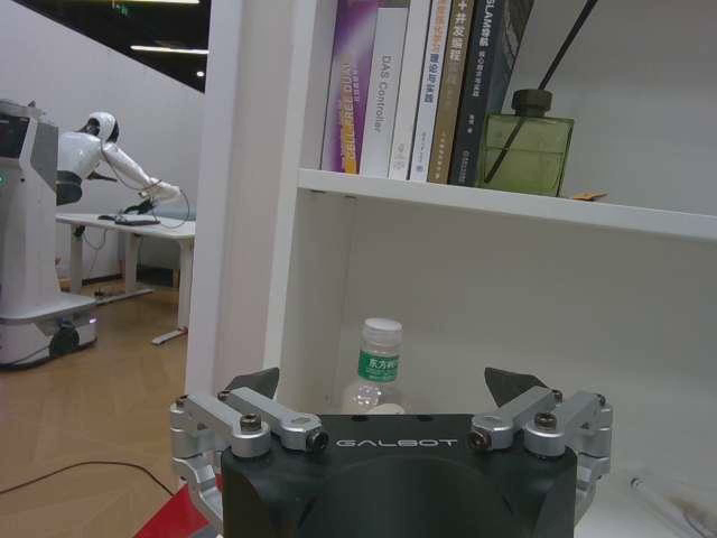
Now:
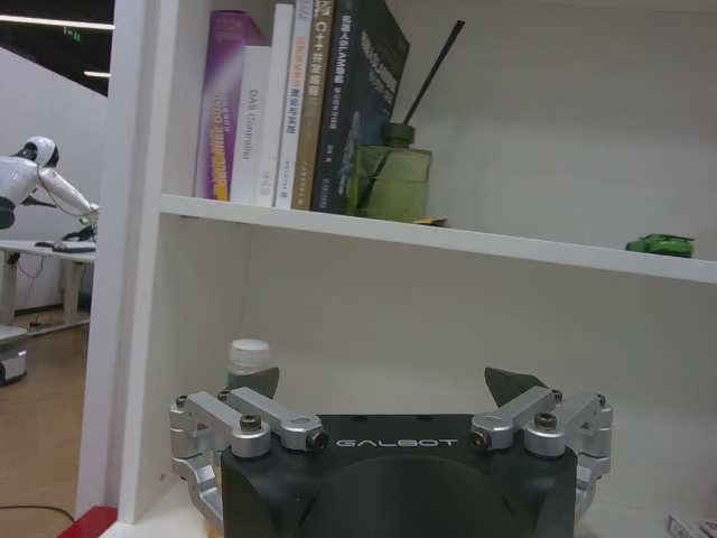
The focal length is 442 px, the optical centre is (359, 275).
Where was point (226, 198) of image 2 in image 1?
[356, 172]
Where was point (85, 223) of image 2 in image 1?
[144, 197]
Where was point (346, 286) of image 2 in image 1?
[453, 262]
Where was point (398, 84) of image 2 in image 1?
[519, 47]
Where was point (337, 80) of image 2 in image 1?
[482, 42]
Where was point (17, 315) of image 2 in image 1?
[84, 284]
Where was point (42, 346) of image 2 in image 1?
[105, 315]
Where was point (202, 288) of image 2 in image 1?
[320, 264]
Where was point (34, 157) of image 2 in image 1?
[96, 132]
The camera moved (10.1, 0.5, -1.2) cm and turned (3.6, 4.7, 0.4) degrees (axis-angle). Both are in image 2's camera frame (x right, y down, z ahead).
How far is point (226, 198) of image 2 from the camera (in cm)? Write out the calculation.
In image 1: (356, 172)
Lens distortion: small
With the camera's turn undone = (356, 172) rotated by (-3.6, -4.7, -0.4) degrees = (319, 201)
Disparity in x = 319 - 226 = 93 px
Pixels from centre = 319 - 359 = -40 px
Depth = (focal length × move right - pixels from centre × move ahead) / disparity = (442 × 10.1 - (-40) × (-1.2)) / 93 = (4464.2 - 48) / 93 = 4416.2 / 93 = 47.5 cm
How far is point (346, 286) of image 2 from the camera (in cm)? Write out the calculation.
In image 1: (453, 262)
Lens distortion: small
With the camera's turn undone = (453, 262) rotated by (-3.6, -4.7, -0.4) degrees = (416, 289)
Disparity in x = 416 - 346 = 70 px
Pixels from centre = 416 - 359 = 57 px
Depth = (focal length × move right - pixels from centre × move ahead) / disparity = (442 × 10.1 - 57 × (-1.2)) / 70 = (4464.2 - (-68.4)) / 70 = 4532.6 / 70 = 64.8 cm
